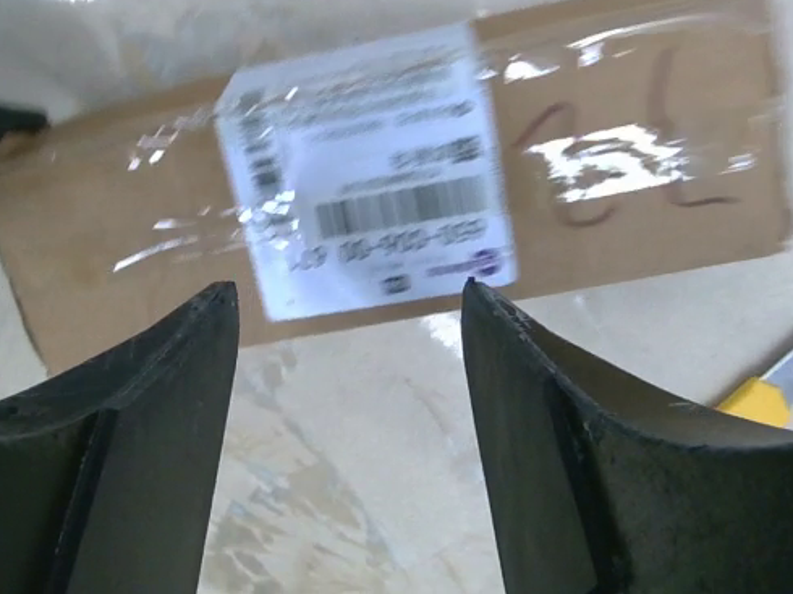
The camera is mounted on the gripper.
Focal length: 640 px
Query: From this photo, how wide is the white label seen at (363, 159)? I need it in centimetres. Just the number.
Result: 7.6
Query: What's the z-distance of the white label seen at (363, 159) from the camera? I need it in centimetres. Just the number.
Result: 18.0
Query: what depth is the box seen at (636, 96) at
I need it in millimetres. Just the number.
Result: 167
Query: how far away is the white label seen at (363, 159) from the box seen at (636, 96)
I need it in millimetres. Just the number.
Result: 75
